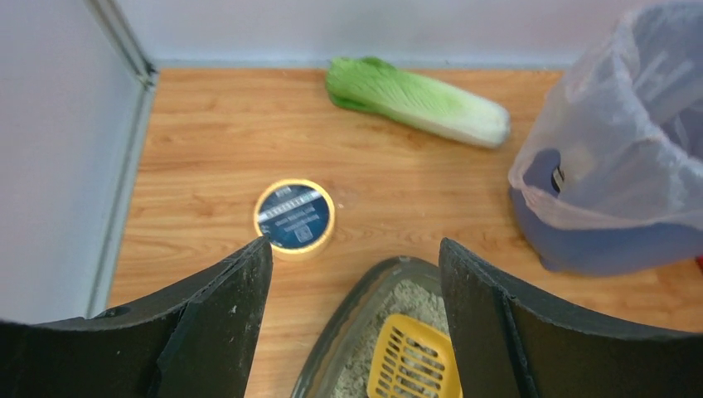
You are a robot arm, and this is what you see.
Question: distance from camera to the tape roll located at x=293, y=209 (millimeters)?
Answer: About 477 mm

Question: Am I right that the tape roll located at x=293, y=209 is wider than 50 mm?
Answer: Yes

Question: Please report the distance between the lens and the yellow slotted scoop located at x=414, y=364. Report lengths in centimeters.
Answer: About 41 cm

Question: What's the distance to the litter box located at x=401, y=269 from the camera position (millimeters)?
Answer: About 410 mm

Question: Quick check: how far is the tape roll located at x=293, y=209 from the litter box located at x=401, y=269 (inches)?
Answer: About 6 in

